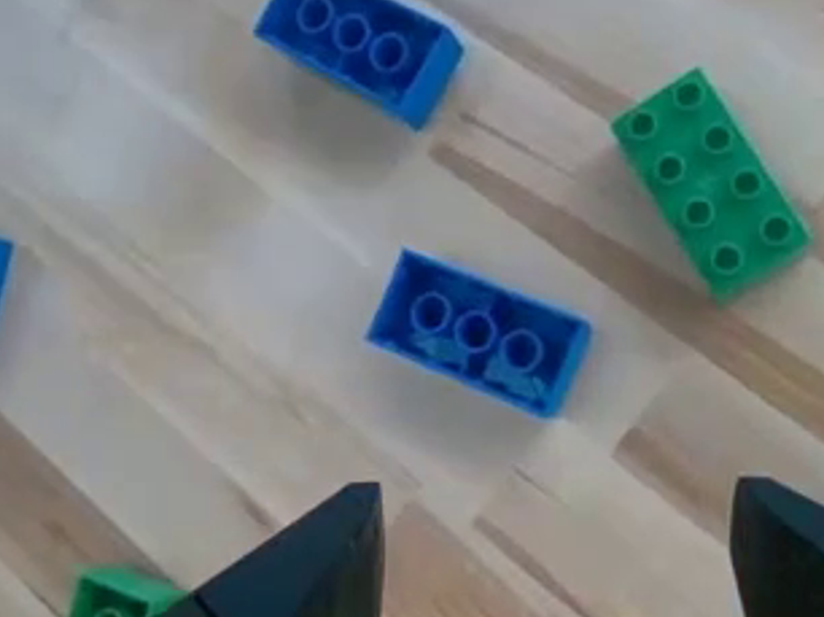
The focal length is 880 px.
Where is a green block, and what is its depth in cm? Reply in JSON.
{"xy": [733, 219], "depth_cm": 25.7}
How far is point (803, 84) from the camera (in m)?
0.273
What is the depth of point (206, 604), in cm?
7.3
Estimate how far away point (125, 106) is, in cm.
33.6
